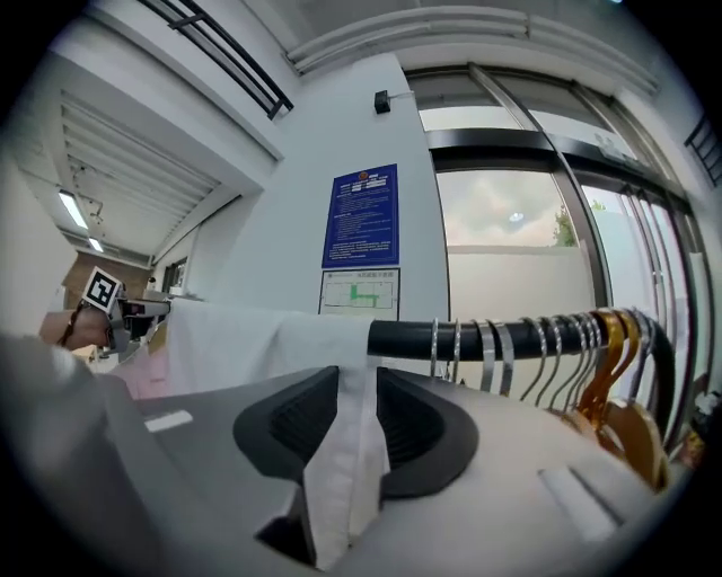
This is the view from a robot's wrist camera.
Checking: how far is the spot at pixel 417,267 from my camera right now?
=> 51.8 cm.
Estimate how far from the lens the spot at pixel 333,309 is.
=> 60.0 cm.
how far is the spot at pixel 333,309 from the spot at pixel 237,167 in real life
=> 105.8 cm.
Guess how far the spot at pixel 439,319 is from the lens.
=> 47.1 cm.
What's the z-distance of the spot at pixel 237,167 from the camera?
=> 78.6 cm.
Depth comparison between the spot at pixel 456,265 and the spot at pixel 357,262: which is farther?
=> The spot at pixel 456,265.
